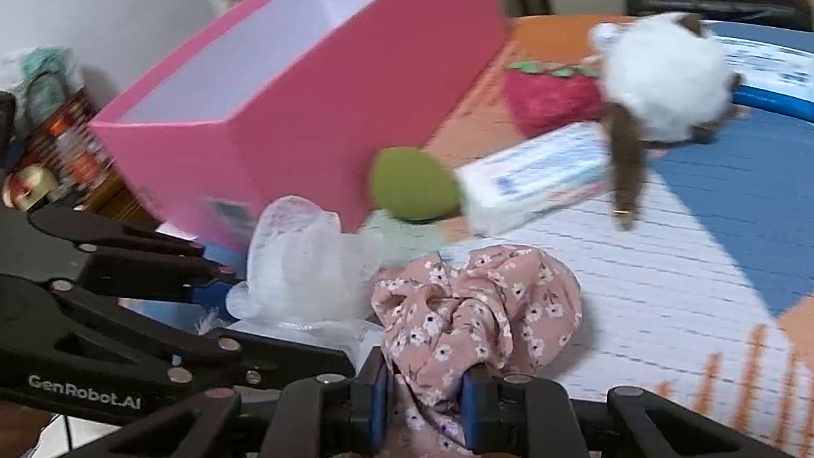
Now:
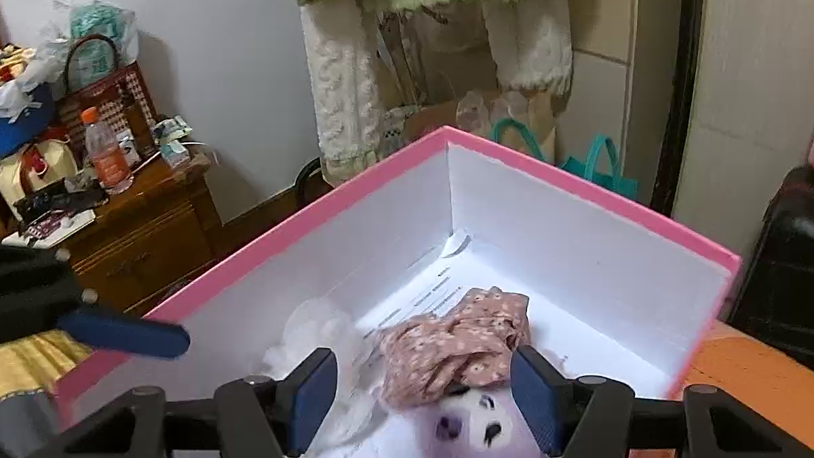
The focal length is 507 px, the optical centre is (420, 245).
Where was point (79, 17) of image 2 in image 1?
[26, 63]
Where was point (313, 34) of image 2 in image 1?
[219, 2]
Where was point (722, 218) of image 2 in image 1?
hidden
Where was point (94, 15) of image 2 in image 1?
[39, 57]
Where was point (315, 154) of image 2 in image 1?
hidden
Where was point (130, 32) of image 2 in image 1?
[72, 65]
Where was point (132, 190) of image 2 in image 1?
[108, 179]
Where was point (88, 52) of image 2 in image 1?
[41, 90]
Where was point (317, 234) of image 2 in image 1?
[240, 32]
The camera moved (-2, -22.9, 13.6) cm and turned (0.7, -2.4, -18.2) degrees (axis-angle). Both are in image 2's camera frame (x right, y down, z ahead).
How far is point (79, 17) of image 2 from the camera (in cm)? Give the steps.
In image 1: (26, 63)
Lens distortion: too large to triangulate
Estimated depth: about 80.5 cm
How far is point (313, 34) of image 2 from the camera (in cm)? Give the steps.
In image 1: (219, 2)
Lens distortion: too large to triangulate
Estimated depth: about 74.9 cm
